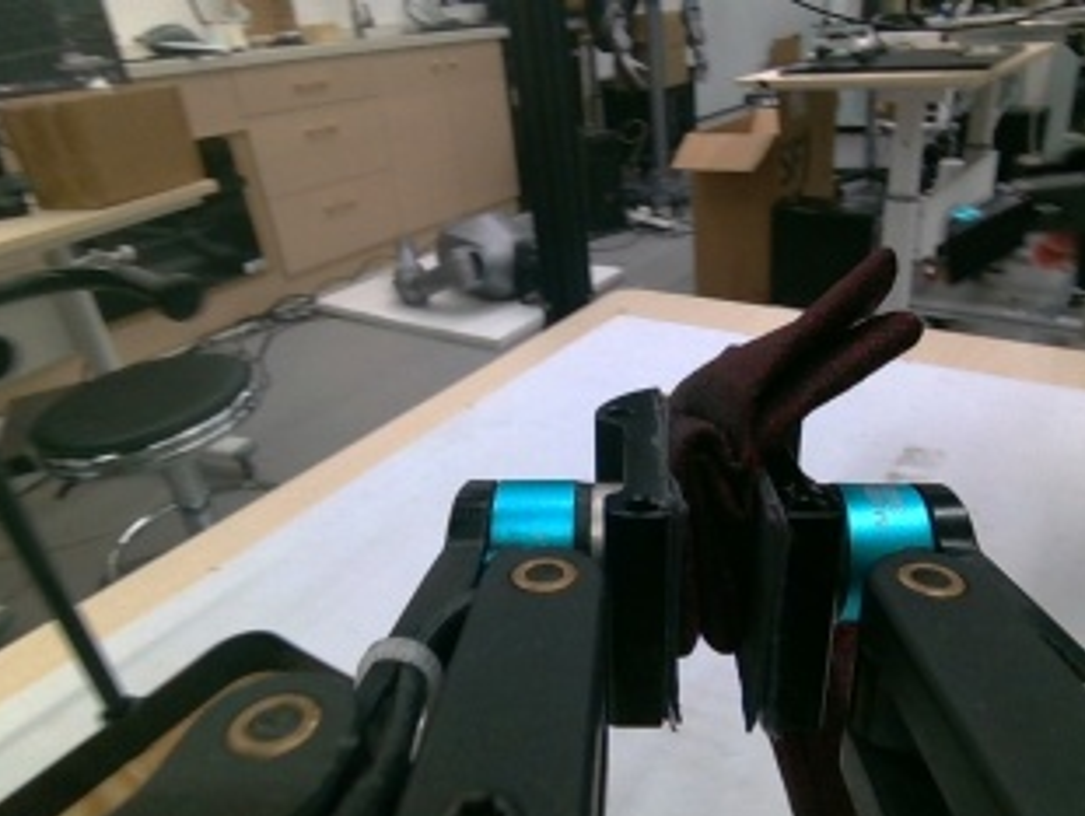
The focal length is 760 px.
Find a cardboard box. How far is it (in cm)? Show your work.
Position in the image: (103, 141)
Edge pixels: (93, 92), (109, 203)
Size in the image = √((109 - 93)² + (203 - 92)²) = 112 px
Physical size ≈ 18.2 cm
Depth = focal length × physical size / size in the image = 760 × 18.2 / 112 = 123.5 cm
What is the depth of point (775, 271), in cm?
222.9
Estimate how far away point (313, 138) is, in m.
2.719
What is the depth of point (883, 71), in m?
1.847
